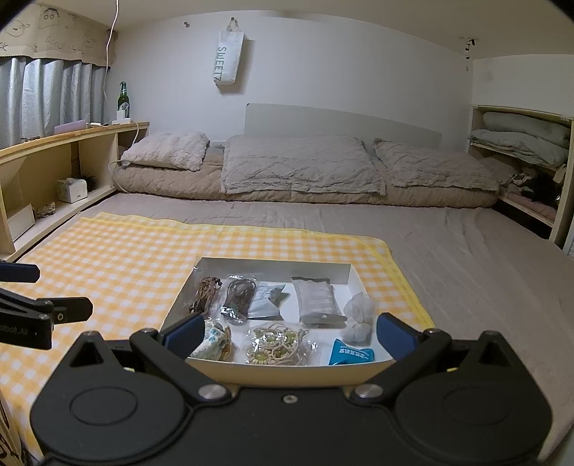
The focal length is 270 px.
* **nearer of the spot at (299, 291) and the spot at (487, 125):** the spot at (299, 291)
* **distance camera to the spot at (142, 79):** 42.9 inches
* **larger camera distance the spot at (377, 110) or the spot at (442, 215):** the spot at (377, 110)
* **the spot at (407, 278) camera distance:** 23.6 inches
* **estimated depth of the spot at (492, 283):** 22.5 inches
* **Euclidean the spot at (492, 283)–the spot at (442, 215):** 20.9 inches
